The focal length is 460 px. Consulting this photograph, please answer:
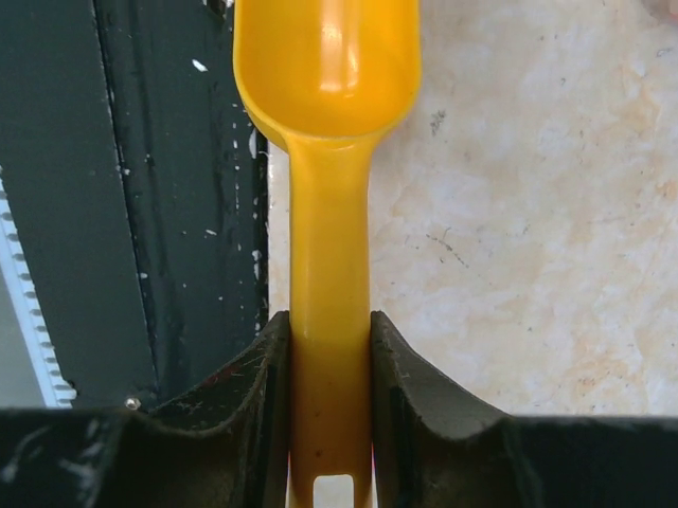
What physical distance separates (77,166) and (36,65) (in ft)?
0.142

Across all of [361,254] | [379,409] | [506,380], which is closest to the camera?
[379,409]

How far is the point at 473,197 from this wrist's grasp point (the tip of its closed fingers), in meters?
0.121

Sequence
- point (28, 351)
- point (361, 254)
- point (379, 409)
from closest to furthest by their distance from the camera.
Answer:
point (379, 409), point (361, 254), point (28, 351)

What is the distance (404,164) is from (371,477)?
0.483 feet

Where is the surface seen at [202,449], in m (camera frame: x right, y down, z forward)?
(-0.013, 0.019, 0.045)

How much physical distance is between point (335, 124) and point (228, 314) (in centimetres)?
15.3

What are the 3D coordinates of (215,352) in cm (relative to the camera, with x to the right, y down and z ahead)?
(-7.2, 5.8, 26.8)

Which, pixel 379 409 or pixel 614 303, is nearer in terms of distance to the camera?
pixel 379 409

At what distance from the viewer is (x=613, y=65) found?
0.676 ft

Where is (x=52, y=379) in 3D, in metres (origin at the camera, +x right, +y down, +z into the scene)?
(-0.166, 0.073, 0.266)

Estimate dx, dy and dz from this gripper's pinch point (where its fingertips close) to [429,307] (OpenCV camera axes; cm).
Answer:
(5.4, 0.9, 11.5)

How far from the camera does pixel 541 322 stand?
27.4 cm

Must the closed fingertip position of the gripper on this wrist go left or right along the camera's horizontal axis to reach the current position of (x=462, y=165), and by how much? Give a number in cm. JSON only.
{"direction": "right", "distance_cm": 6.2}

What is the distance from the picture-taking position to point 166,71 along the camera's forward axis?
196 millimetres

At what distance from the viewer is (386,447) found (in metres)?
0.090

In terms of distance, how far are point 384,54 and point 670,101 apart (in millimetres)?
164

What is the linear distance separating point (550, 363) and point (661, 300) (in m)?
0.076

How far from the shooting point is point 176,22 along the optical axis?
0.615 ft

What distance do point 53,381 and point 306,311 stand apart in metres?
0.224

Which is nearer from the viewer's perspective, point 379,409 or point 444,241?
point 379,409

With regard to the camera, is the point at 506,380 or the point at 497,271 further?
the point at 506,380

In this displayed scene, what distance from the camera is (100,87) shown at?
0.193 m

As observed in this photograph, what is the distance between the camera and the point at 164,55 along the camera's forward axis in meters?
0.193

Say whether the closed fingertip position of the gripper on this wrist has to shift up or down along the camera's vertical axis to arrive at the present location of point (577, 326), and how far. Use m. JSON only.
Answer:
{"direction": "down", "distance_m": 0.023}

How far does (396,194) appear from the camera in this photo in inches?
9.06

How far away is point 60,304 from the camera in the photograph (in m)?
0.241
